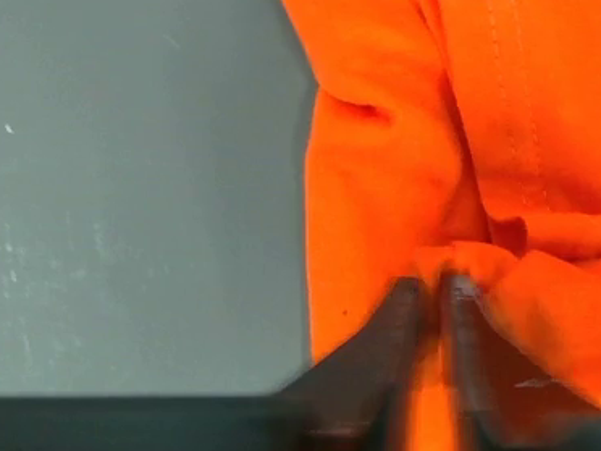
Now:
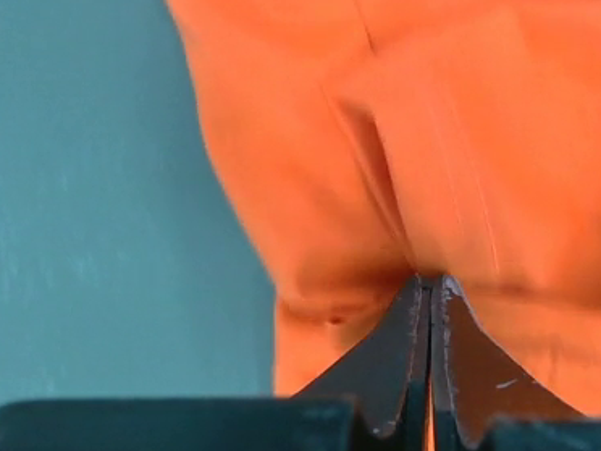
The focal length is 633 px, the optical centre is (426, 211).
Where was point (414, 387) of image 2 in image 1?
on the gripper
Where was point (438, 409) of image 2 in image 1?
on the gripper
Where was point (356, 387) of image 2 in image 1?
on the gripper
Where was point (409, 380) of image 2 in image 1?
on the gripper
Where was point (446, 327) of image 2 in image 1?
on the gripper
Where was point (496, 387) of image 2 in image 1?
on the gripper
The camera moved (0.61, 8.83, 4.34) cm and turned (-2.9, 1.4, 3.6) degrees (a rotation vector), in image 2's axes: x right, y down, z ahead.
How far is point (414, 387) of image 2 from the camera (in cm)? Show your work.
Match in image 1: it moves with the camera, so can't triangulate
Depth by eye ≈ 8.4 cm
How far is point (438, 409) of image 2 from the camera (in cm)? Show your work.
Match in image 1: it moves with the camera, so can't triangulate
Depth by eye ≈ 7.6 cm
